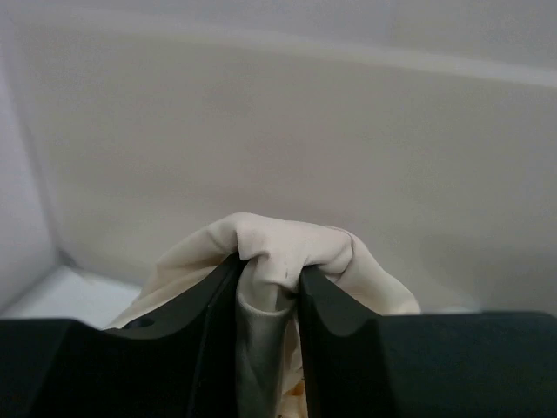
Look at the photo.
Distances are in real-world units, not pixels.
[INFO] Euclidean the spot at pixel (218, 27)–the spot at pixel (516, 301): 0.672 m.
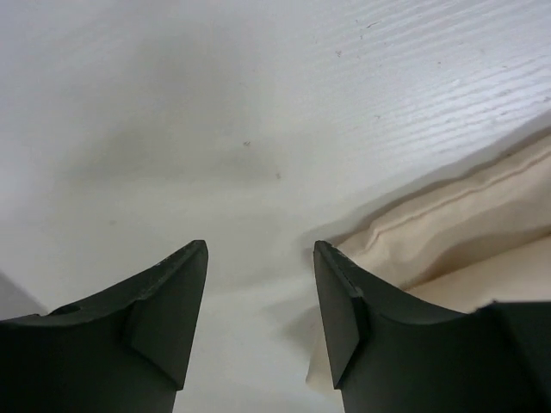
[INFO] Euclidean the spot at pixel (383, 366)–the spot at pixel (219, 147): 0.138 m.
